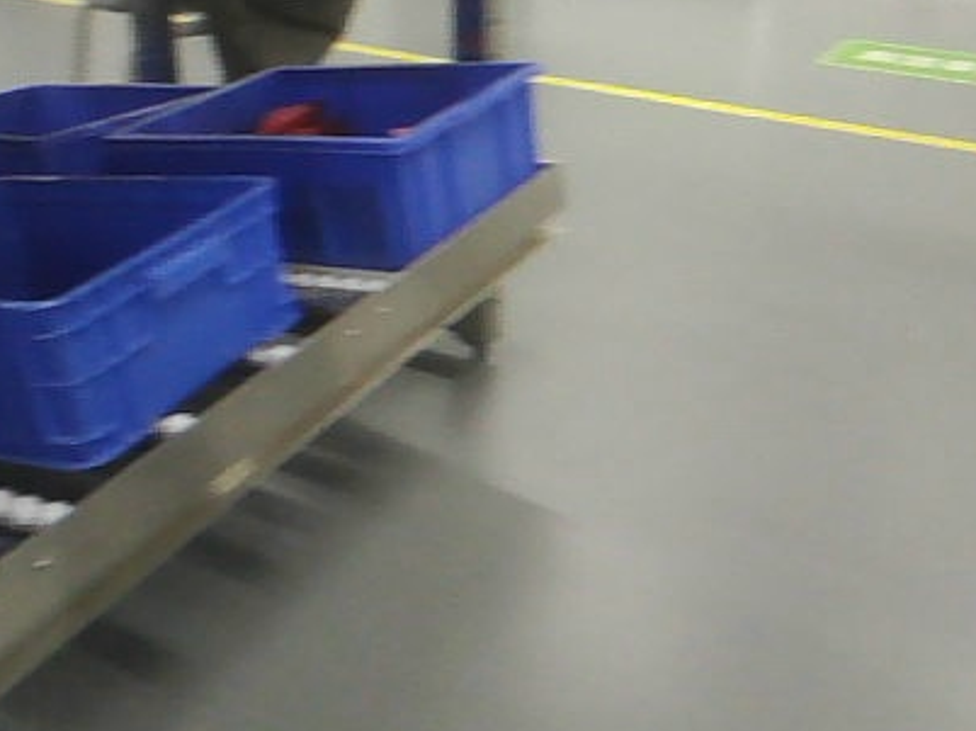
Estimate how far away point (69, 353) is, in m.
1.05
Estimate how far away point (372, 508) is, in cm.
155.0
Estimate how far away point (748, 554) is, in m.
1.46
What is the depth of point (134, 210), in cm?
138.8
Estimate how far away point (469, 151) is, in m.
1.42
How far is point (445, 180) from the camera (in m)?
1.38
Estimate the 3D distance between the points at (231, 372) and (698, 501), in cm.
66.9
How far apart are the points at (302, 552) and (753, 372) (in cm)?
74.2
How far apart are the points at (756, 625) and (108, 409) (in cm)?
74.7
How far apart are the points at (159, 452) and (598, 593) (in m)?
0.57
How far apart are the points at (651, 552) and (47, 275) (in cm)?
81.0
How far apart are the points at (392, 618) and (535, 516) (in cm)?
25.1
